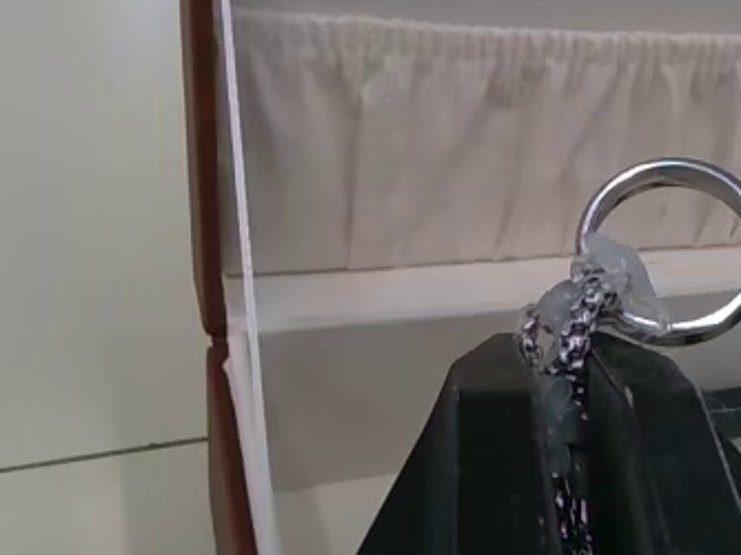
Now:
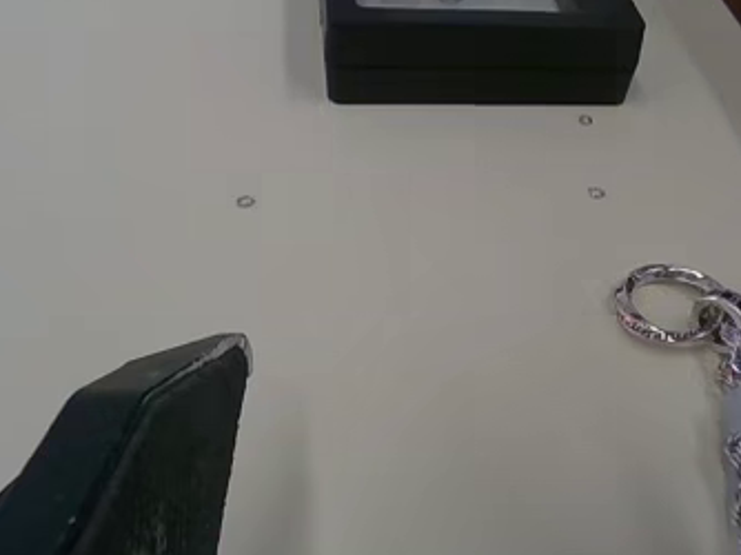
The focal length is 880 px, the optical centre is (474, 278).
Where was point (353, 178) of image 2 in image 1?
out of view
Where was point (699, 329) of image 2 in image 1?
out of view
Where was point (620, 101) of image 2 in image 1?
out of view
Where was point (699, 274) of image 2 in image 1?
out of view
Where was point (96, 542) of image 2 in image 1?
on the gripper
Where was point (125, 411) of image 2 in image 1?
on the gripper
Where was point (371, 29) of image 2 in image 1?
out of view
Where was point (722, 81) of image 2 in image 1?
out of view
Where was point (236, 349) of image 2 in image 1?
on the gripper
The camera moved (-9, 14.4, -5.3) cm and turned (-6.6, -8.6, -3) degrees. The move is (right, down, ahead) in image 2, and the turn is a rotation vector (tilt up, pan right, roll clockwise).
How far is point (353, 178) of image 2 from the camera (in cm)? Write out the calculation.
In image 1: out of view, so can't triangulate
Depth by eye ≈ 17.0 cm
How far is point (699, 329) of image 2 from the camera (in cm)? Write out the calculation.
In image 1: out of view, so can't triangulate
Depth by eye ≈ 14.9 cm
